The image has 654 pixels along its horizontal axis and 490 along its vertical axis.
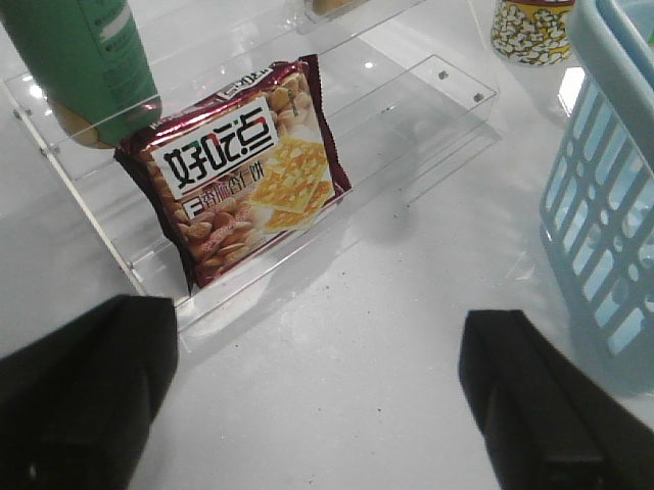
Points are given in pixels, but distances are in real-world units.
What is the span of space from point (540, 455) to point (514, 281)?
0.329m

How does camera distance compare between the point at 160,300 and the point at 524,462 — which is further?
the point at 160,300

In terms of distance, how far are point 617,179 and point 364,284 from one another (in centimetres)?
18.1

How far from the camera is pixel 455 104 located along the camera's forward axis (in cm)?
50.0

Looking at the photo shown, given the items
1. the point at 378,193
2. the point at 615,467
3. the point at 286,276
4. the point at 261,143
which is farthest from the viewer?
the point at 378,193

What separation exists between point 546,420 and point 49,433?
0.072 metres

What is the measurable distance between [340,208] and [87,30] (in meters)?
0.227

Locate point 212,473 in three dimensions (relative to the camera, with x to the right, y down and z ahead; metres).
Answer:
(-0.070, 0.152, 0.305)

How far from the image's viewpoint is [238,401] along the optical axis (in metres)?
0.329

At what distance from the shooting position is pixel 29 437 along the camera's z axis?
0.225 ft

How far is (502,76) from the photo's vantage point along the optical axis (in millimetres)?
525

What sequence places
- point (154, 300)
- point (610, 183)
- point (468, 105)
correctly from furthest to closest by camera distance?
point (468, 105) > point (610, 183) > point (154, 300)

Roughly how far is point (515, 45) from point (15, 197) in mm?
497

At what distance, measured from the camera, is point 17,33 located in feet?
0.865

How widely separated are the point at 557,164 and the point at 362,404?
217mm

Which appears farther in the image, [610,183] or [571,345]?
[571,345]

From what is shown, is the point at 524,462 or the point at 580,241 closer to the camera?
the point at 524,462

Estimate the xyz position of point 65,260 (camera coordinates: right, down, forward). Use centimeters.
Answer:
(-20.5, 3.0, 39.5)

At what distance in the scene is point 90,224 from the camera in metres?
0.416

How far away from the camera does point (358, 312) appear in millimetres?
366

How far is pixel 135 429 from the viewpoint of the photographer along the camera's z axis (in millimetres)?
85

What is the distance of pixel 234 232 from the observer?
35.0 centimetres

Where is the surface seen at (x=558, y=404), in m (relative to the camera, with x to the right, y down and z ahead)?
(0.036, 0.029, 0.079)
